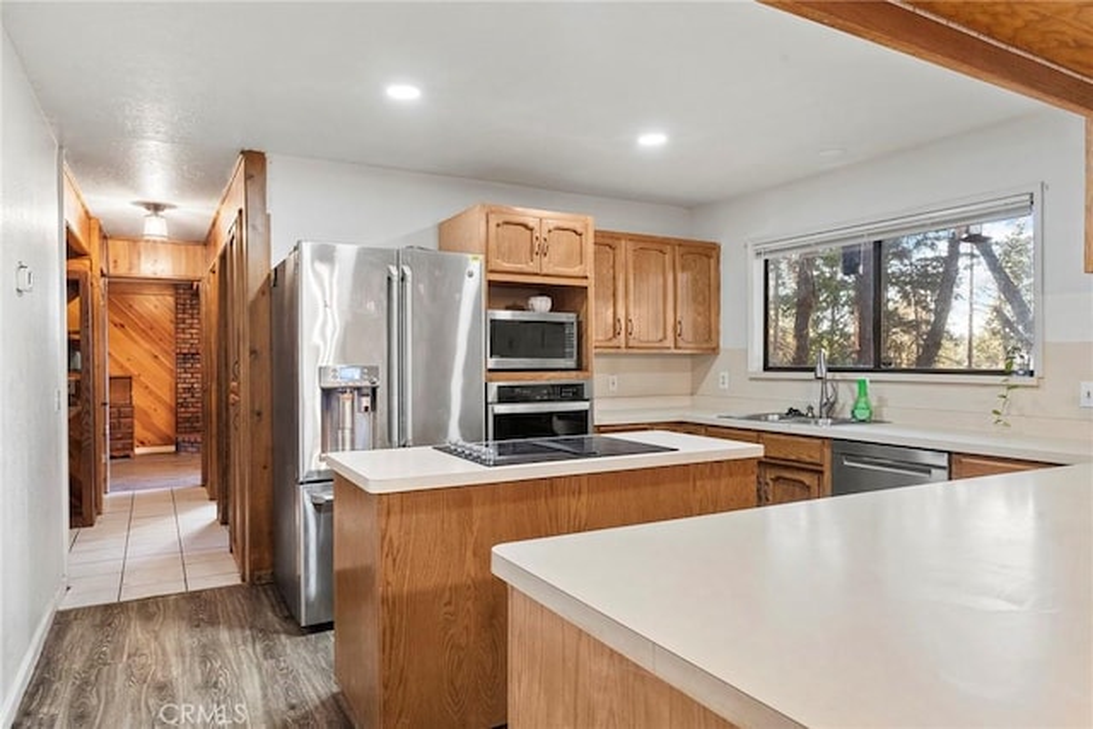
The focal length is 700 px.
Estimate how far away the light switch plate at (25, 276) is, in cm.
259.2
